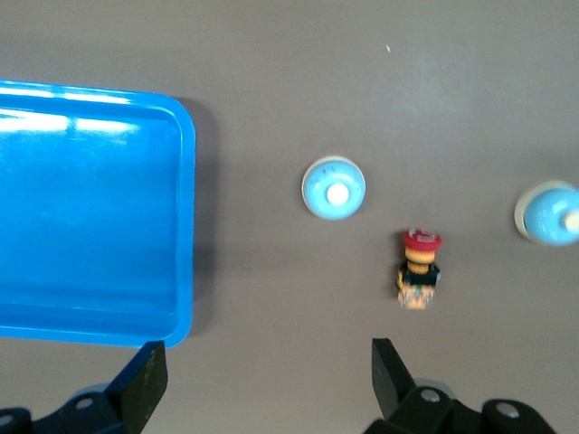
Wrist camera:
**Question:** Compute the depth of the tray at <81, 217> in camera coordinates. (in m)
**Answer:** Approximately 0.370 m.

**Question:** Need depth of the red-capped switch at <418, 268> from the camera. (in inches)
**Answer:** Roughly 14.0 in from the viewpoint.

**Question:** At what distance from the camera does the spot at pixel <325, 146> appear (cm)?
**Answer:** The depth is 35.5 cm.

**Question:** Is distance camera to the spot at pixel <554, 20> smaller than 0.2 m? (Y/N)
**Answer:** N.

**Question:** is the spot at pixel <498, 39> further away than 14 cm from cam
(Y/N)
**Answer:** Y.

